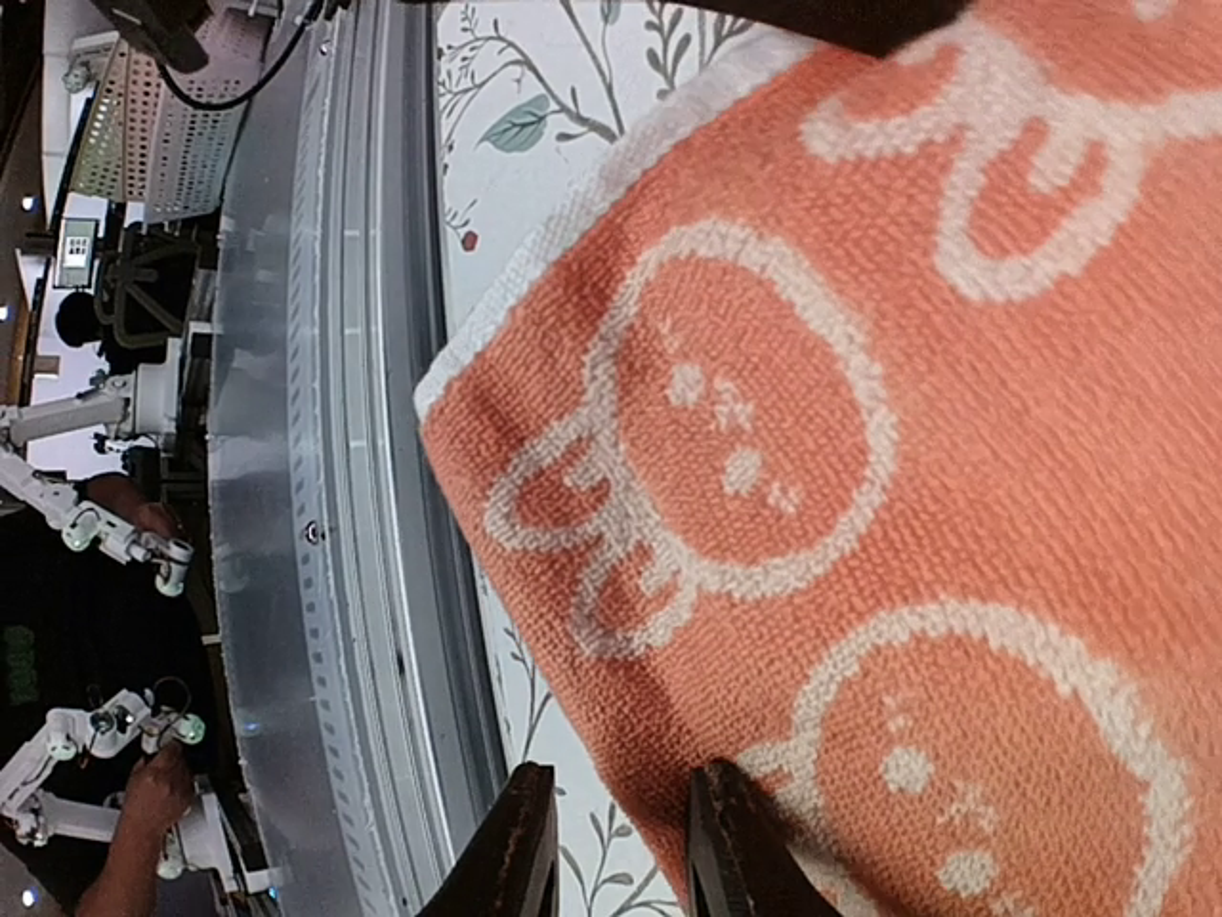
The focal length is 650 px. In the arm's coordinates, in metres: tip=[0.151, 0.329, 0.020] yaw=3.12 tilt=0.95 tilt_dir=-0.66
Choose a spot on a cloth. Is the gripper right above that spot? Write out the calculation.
Cloth: at (825, 430)
Where the gripper would land: (628, 784)
Error right in the picture ≈ 0.034 m
Error up in the picture ≈ 0.053 m
Picture right, in the arm's axes = (cos(yaw), sin(yaw)) = (cos(3.12), sin(3.12)) = (-1.000, 0.022)
Picture up, in the arm's axes = (-sin(yaw), cos(yaw)) = (-0.022, -1.000)
Move = error right * picture right + error up * picture up = 0.034 * (-1.000, 0.022) + 0.053 * (-0.022, -1.000) = (-0.035, -0.052) m
New position = tip + move = (0.151, 0.329) + (-0.035, -0.052) = (0.116, 0.277) m
Length of the move = sqrt((-0.035)^2 + (-0.052)^2) = 0.063 m
Lined up (within 0.02 m)? 0.063 >= 0.02, so no
